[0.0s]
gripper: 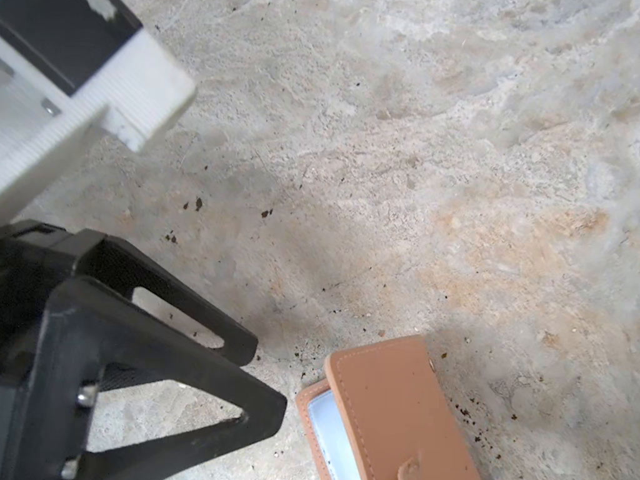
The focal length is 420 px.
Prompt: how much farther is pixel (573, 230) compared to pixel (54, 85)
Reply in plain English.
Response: Roughly 47 mm.

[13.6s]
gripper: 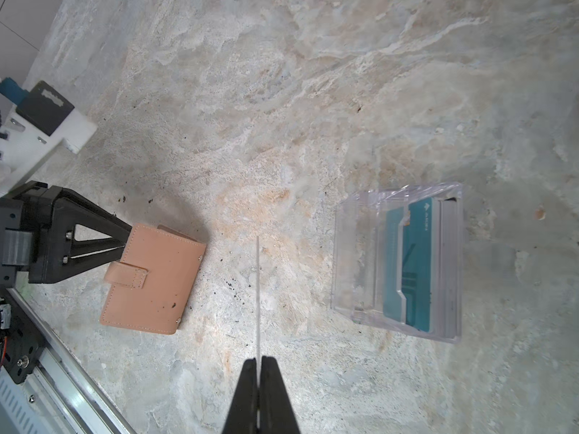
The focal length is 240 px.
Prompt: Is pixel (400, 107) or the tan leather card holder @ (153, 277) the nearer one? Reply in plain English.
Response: The tan leather card holder @ (153, 277) is in front.

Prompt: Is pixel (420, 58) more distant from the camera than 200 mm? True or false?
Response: true

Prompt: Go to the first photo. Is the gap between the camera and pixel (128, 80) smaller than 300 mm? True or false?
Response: true

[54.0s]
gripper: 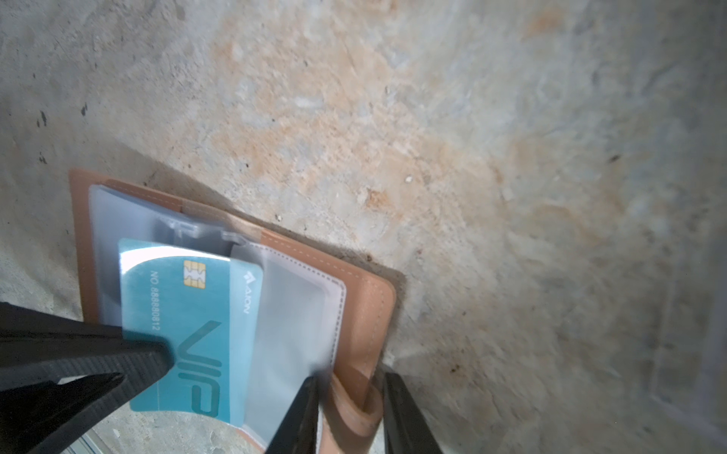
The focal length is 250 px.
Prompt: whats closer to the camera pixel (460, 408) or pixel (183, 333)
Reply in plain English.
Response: Pixel (460, 408) sits closer.

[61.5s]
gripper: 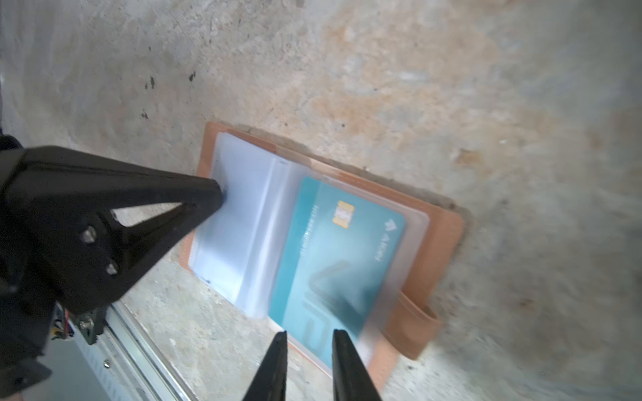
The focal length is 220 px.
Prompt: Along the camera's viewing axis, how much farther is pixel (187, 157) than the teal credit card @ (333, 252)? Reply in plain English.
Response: 60 mm farther.

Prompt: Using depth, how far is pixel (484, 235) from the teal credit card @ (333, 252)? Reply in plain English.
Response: 68 mm

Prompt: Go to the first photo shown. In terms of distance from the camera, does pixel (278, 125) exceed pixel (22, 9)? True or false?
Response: true

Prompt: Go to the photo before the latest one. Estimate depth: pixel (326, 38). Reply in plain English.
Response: Depth: 88 mm.

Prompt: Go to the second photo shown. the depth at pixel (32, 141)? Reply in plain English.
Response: It's about 178 mm away.

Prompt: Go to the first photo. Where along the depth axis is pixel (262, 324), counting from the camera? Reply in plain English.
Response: Pixel (262, 324) sits about 254 mm away.

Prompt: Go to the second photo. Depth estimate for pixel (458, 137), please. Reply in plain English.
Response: 260 mm from the camera.

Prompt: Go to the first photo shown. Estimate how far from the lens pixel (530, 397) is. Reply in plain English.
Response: About 188 mm from the camera.

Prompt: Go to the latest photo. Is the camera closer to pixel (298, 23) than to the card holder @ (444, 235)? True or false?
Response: false

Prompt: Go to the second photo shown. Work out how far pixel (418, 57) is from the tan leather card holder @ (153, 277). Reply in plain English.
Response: I'd say 352 mm.

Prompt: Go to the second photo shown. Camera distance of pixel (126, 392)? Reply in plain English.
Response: Around 276 mm.

